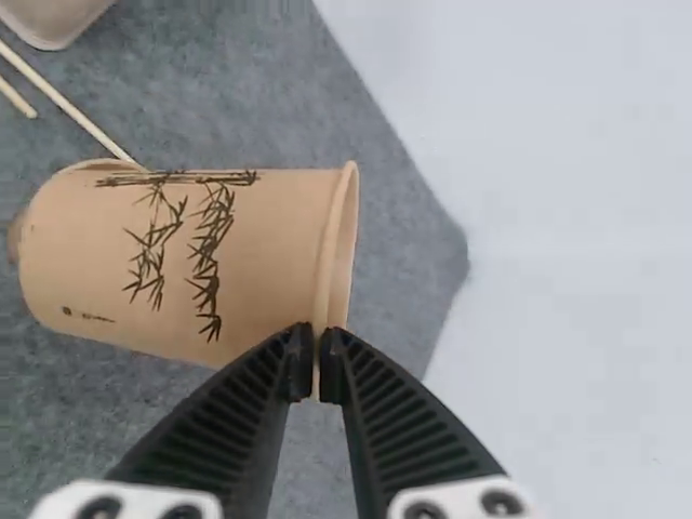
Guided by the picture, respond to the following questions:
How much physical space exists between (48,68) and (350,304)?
0.321 metres

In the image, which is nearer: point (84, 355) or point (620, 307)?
point (84, 355)

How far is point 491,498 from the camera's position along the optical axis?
0.248 feet

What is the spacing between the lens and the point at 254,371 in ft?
0.363

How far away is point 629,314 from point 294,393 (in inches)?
20.78

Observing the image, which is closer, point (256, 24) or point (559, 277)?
point (256, 24)

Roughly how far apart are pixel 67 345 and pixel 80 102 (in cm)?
15.3

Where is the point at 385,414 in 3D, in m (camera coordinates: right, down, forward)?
(0.006, 0.031, 0.098)

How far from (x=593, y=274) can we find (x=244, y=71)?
1.459 feet

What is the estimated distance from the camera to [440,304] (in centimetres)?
64.2

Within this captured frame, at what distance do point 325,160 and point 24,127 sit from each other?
9.97 inches

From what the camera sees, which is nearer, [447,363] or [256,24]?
[256,24]

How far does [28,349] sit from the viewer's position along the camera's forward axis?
0.288 meters

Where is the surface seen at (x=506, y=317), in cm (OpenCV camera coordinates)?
(19.0, 7.3, 62.0)

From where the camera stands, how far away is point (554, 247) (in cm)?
61.0

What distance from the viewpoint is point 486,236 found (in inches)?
26.37

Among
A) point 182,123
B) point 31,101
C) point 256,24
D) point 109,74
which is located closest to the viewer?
point 31,101

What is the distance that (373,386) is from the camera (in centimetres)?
10.6

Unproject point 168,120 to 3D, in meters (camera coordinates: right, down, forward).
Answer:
(-0.136, -0.101, 0.353)

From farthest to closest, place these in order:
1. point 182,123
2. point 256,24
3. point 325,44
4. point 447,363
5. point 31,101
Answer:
point 447,363 > point 325,44 > point 256,24 > point 182,123 > point 31,101

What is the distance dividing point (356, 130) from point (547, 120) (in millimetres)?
189

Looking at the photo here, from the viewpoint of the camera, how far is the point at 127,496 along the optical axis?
0.072 metres

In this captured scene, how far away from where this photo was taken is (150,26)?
1.130 feet
